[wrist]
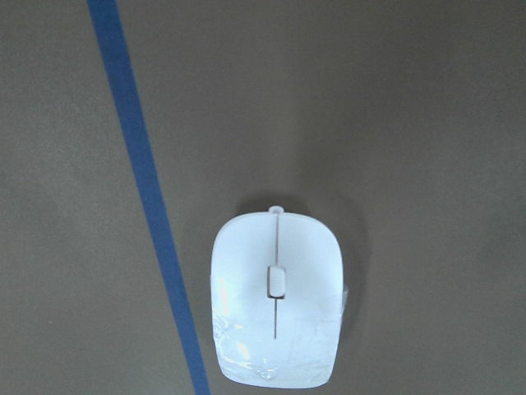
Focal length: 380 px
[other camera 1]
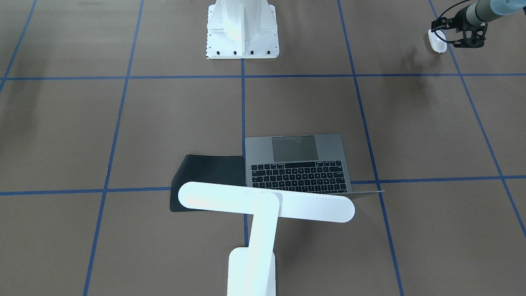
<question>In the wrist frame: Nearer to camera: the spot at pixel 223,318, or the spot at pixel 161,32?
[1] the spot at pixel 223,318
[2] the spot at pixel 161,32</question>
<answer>2</answer>
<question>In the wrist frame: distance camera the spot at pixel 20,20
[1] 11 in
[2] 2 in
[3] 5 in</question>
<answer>3</answer>
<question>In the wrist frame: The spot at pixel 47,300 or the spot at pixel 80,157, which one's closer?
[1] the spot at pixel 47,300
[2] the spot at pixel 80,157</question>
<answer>2</answer>
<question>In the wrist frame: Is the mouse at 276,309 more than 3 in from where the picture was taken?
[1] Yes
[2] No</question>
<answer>1</answer>
